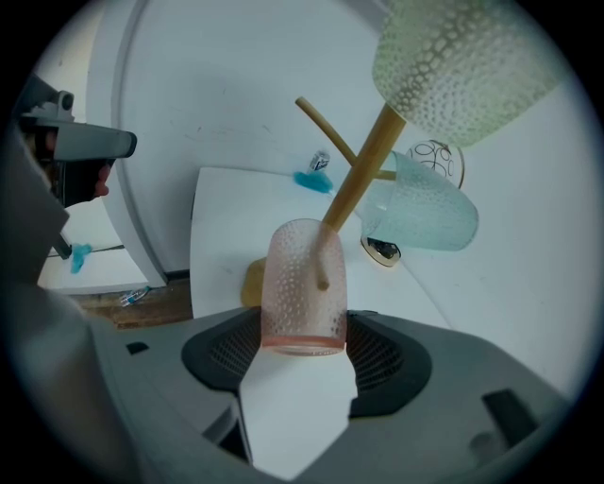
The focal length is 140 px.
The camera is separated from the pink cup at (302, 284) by 82 mm.
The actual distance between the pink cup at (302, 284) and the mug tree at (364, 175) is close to 93 mm.
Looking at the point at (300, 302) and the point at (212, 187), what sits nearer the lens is the point at (300, 302).
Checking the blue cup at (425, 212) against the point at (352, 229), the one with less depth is the blue cup at (425, 212).
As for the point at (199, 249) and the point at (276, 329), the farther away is the point at (199, 249).
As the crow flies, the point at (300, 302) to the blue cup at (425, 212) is 105 mm.
